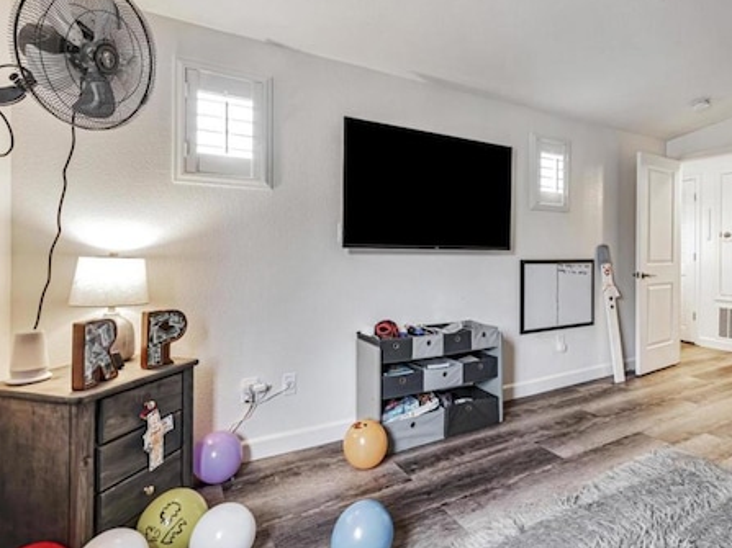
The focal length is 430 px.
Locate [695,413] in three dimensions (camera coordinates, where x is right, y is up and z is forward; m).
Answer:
(2.38, -1.00, 2.91)

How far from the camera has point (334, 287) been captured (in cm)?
272

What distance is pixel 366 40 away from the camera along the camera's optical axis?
2410mm

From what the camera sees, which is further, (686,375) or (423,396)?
(686,375)

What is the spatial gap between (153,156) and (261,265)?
0.76m

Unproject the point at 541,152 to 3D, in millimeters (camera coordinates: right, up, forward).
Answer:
(1468, 1010, 3390)

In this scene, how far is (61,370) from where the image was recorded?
2.01 meters

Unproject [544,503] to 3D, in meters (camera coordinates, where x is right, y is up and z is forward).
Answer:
(0.82, -1.04, 1.96)

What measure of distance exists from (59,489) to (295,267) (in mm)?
1366

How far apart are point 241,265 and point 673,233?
4.01 metres

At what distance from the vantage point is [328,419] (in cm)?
274

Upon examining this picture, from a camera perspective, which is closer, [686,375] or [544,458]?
[544,458]

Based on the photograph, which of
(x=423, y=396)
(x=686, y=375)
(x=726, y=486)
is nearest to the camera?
(x=726, y=486)

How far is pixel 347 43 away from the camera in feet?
8.01

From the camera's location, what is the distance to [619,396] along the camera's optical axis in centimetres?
331

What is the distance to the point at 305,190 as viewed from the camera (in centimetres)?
259

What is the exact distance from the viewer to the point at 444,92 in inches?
116

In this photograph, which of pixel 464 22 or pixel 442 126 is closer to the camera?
pixel 464 22

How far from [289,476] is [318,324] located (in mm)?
811

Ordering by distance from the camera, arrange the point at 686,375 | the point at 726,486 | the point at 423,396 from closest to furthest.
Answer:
the point at 726,486 < the point at 423,396 < the point at 686,375

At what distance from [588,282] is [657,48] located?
196 centimetres

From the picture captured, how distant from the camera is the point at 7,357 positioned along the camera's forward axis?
210cm

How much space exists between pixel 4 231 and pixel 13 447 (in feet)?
2.86
